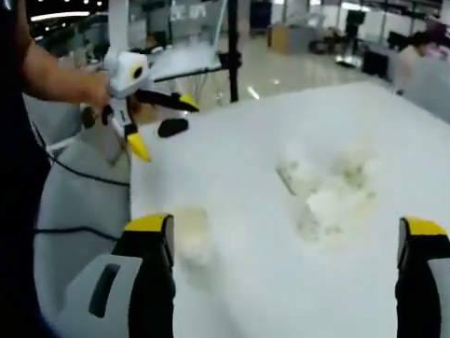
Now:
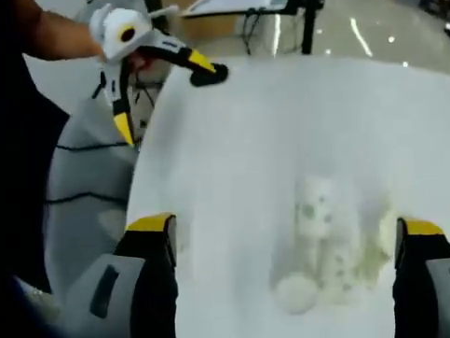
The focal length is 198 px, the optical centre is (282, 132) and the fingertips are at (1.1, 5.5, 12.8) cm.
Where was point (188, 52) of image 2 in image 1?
[178, 96]
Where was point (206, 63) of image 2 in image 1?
[194, 103]
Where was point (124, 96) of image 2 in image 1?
[133, 121]
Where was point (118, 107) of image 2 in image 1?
[129, 130]
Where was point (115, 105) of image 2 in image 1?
[125, 128]
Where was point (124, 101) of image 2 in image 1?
[133, 125]
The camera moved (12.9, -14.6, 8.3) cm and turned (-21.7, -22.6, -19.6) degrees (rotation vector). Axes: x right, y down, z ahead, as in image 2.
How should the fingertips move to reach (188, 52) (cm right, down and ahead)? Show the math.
In image 1: (178, 96)
Lens distortion: significant, but it mostly cancels in the depth
Without the rotation = (178, 96) rotated by (21.7, 22.6, 19.6) degrees = (286, -5)
Disparity in x = 286 - 188 = 98 px
Pixels from centre = 286 - 282 = 4 px
Depth = (focal length * move right - pixels from centre * move ahead) / disparity = (198 * 12.9 - 4 * 8.3) / 98 = (2554.2 - 33.2) / 98 = 2521 / 98 = 25.7 cm
Right of the camera: about -14.2 cm
Down from the camera: about -12.0 cm
From the fingertips = (right, down, depth) - fingertips = (-14.2, -12.0, 25.7) - (1.1, 5.5, 12.8) = (-15.3, -17.5, 12.9) cm
Is that point where the fingertips would close? no
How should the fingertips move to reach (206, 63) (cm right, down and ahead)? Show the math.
In image 1: (194, 103)
Lens distortion: significant, but it mostly cancels in the depth
Without the rotation = (194, 103) rotated by (21.7, 22.6, 19.6) degrees = (299, 6)
Disparity in x = 299 - 206 = 93 px
Pixels from centre = 299 - 282 = 17 px
Depth = (focal length * move right - pixels from centre * move ahead) / disparity = (198 * 12.9 - 17 * 8.3) / 93 = (2554.2 - 141.1) / 93 = 2413.1 / 93 = 25.9 cm
Right of the camera: about -11.0 cm
Down from the camera: about -9.8 cm
From the fingertips = (right, down, depth) - fingertips = (-11.0, -9.8, 25.9) - (1.1, 5.5, 12.8) = (-12.1, -15.3, 13.1) cm
Is that point where the fingertips would close? no
